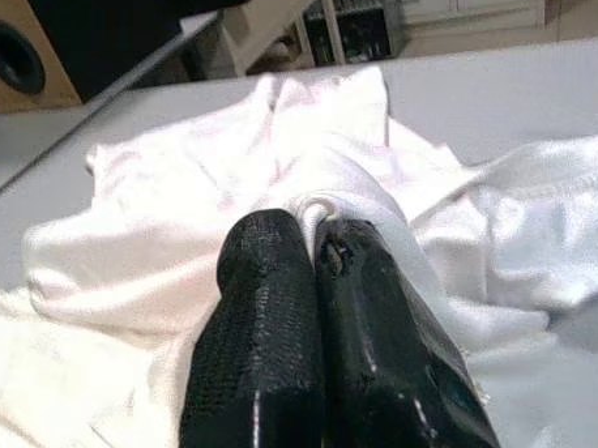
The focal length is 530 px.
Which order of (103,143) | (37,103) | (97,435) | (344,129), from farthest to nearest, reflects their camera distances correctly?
1. (37,103)
2. (103,143)
3. (344,129)
4. (97,435)

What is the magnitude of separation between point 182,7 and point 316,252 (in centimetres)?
93.4

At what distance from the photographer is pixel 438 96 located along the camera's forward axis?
0.469 m

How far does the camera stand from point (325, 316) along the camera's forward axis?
0.070m

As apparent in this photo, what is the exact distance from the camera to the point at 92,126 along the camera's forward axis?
637mm

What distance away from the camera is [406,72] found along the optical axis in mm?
521

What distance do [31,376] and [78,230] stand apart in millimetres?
94

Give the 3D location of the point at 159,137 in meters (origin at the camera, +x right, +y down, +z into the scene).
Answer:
(-0.142, -0.087, 0.529)

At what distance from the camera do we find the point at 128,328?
30.3 centimetres

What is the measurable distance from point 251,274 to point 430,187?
0.755ft

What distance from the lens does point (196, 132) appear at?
513 mm

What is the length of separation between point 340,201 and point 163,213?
0.231 m

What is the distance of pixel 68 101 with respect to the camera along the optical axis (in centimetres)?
70.2

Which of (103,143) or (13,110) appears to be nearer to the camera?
(103,143)

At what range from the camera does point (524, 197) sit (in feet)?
0.926

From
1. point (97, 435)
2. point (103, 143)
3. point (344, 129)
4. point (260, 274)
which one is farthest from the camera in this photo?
point (103, 143)

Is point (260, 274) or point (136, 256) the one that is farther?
point (136, 256)

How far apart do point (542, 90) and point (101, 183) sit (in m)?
0.389

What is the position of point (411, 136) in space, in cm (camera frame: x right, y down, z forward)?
(8.9, -6.9, 42.3)

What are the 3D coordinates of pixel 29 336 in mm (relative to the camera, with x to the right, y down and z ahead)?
(-166, 69, 318)

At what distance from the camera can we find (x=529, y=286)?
0.256m

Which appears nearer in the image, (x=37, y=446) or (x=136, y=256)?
(x=37, y=446)

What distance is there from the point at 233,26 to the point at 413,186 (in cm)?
74.7
